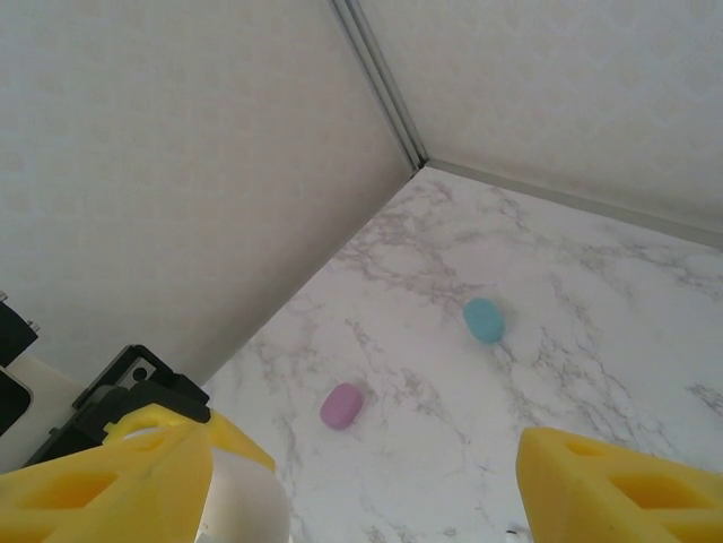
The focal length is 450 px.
Q: distance between the marble table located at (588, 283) and the metal corner post located at (379, 79)? Answer in inches. Reply in plain English. Answer: The real-world distance between the marble table and the metal corner post is approximately 19.5 inches.
Looking at this photo, is the metal corner post or the pink pebble-like case farther from where the picture was taken? Reply in plain English. Answer: Comparing the pink pebble-like case and the metal corner post, the more distant object is the metal corner post.
check: width of the pink pebble-like case < 0.81 inches? Yes or no? Answer: no
Compute the depth of the marble table in camera coordinates. Answer in inches. Reply in plain English. Answer: Seen from the camera, the marble table lies at a depth of 21.5 inches.
